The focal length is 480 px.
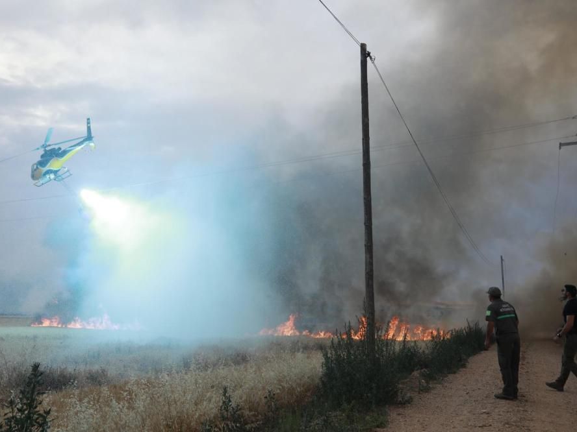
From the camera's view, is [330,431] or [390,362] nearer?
[330,431]

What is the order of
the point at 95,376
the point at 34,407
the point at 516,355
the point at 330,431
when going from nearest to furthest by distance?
the point at 34,407, the point at 330,431, the point at 516,355, the point at 95,376

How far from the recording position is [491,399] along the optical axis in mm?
9519

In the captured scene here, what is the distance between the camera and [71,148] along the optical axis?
105 ft

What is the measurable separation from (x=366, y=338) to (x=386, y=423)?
3.17 metres

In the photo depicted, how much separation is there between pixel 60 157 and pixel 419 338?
2666cm

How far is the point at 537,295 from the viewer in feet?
125

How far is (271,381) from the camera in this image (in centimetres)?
1003

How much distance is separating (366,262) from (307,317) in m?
29.7

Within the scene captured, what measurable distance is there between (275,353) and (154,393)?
9.85 metres

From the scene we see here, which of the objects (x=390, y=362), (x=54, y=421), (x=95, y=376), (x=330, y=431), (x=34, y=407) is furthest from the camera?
(x=95, y=376)

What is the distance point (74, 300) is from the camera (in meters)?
57.4

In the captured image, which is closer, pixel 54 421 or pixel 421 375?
pixel 54 421

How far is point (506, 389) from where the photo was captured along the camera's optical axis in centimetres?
937

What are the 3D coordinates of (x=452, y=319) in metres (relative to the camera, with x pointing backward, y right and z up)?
(-38.42, 13.13, -8.32)

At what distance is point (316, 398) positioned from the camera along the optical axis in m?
9.26

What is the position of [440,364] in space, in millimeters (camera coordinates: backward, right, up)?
(-13494, 4285, -4185)

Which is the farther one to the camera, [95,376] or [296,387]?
[95,376]

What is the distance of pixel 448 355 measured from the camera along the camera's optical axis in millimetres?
14609

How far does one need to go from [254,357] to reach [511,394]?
1104 centimetres

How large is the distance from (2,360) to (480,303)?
36.3m

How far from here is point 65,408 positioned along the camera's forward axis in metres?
9.12

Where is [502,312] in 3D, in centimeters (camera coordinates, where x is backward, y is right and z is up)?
(-963, 428, -194)
